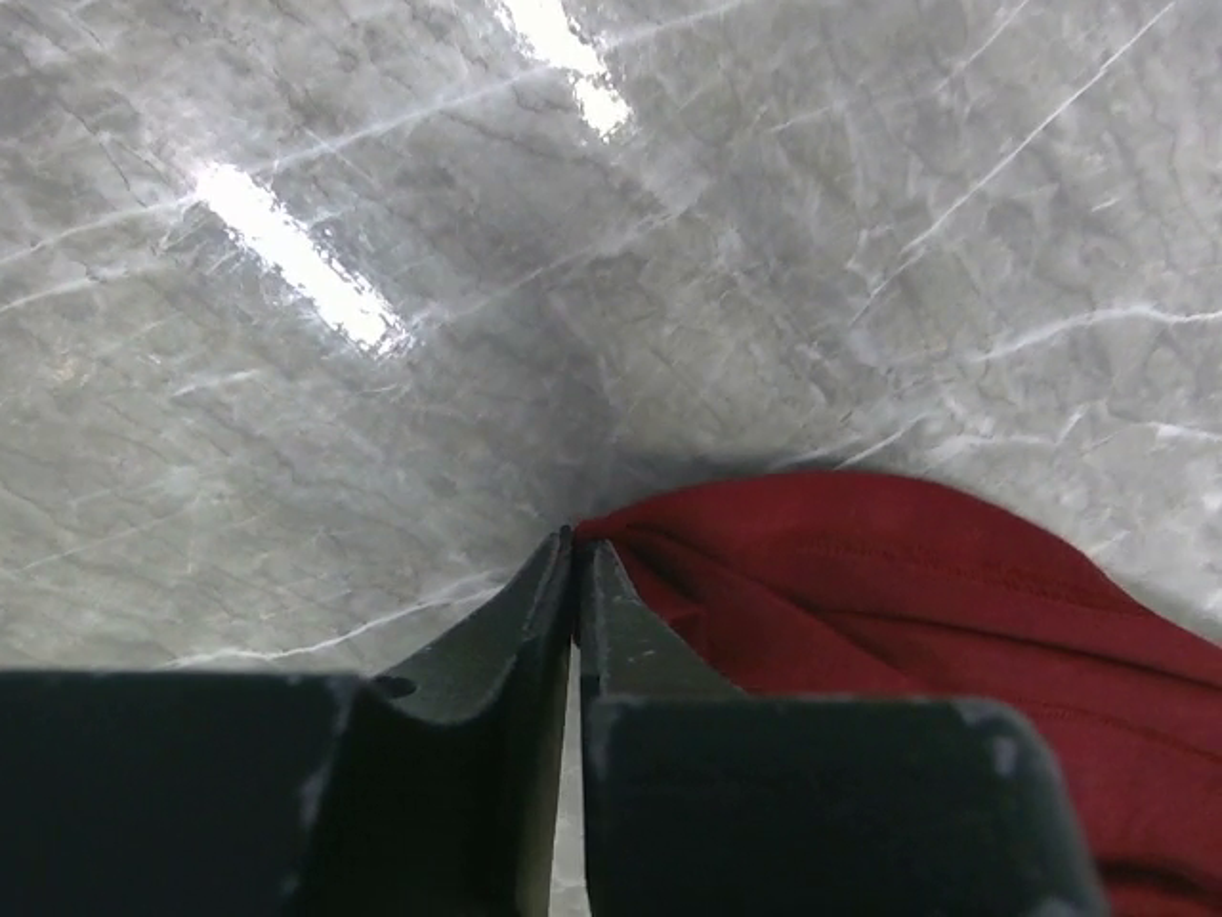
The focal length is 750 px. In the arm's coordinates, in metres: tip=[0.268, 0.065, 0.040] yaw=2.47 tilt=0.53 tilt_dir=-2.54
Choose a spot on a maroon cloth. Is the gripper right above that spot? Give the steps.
Maroon cloth: pixel (812, 581)
Spot straight below the gripper: (562, 488)
Error right in the picture ≈ 0.065 m
Error up in the picture ≈ -0.029 m
Picture right, in the arm's axes = (cos(yaw), sin(yaw)) = (cos(2.47), sin(2.47)) = (-0.783, 0.622)
Picture up, in the arm's axes = (-sin(yaw), cos(yaw)) = (-0.622, -0.783)
Move = error right × picture right + error up × picture up = 0.065 × (-0.783, 0.622) + (-0.029) × (-0.622, -0.783) = (-0.033, 0.063) m
New position = tip + move = (0.268, 0.065) + (-0.033, 0.063) = (0.235, 0.128) m
Distance to move = √((-0.033)² + 0.063²) = 0.071 m
Lined up (within 0.02 m)? 0.071 ≥ 0.02, so no
